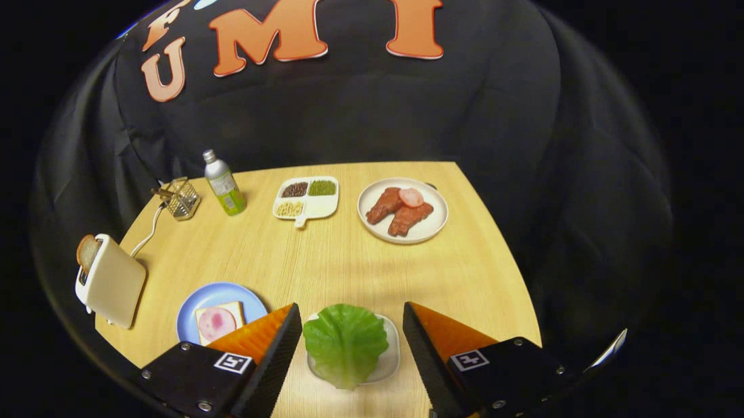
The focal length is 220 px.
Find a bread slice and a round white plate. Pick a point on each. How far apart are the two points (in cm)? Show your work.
Bread slice: at (234, 307), depth ≈ 31.0 cm
Round white plate: at (423, 231), depth ≈ 44.9 cm
Difference in the image plane ≈ 37.8 cm
Depth difference = 44.9 - 31.0 = 13.9 cm
Total distance = sqrt(difference in the image plane^2 + depth difference^2) = sqrt(37.8^2 + 13.9^2) = 40.3 cm
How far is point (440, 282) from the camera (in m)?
0.36
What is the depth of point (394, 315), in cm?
32.2
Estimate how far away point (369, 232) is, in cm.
45.9
